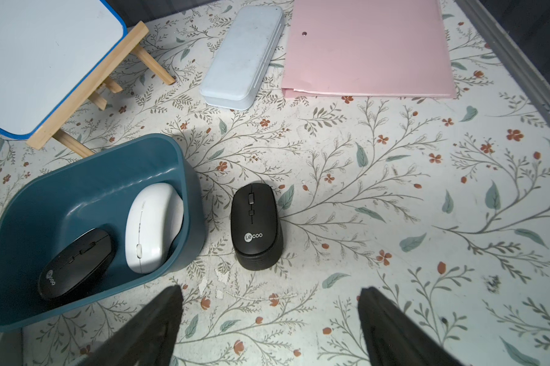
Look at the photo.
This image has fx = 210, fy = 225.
* **the white mouse near column 155, row 216 horizontal side vs hand:** Left.
* **the shallow teal-blue plastic storage box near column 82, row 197 forward distance from tips along the gripper's pointing direction:** 204 mm.
* **left/right shift for the shallow teal-blue plastic storage box:** Left by 291 mm.
* **estimated depth of the black mouse near column 255, row 227:** 233 mm.
* **the black mouse near column 255, row 227 lateral side vs the fingertips:** Left.
* **the white mouse near column 155, row 216 forward distance from tips along the gripper's pointing direction:** 148 mm.
